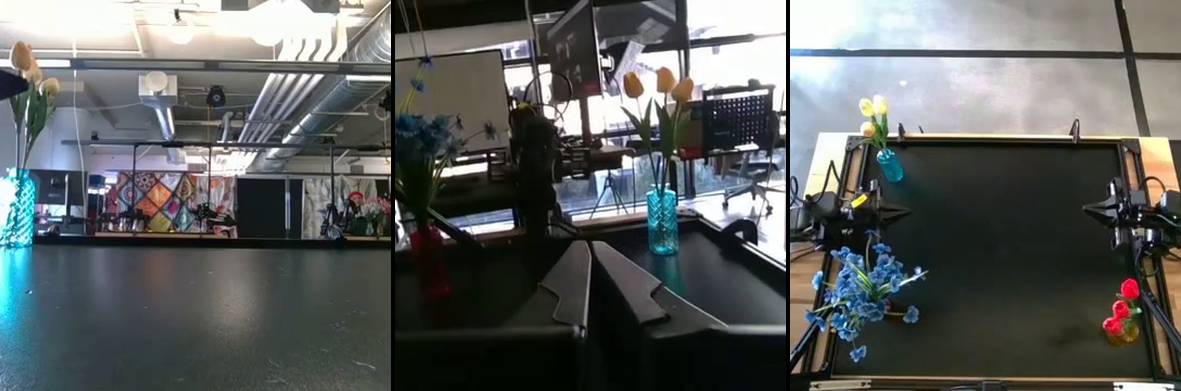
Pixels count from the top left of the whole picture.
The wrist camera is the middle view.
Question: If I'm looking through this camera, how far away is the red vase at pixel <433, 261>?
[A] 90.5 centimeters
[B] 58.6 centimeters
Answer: B

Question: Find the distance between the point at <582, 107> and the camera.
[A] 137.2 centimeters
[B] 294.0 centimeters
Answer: A

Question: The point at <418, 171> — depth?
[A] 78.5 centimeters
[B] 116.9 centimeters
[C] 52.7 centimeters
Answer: C

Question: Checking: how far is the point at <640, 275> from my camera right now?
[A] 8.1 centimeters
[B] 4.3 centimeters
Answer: A

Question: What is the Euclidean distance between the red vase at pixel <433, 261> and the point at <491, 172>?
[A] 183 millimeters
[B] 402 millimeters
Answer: A

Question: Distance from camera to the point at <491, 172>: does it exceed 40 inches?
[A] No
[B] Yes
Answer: A

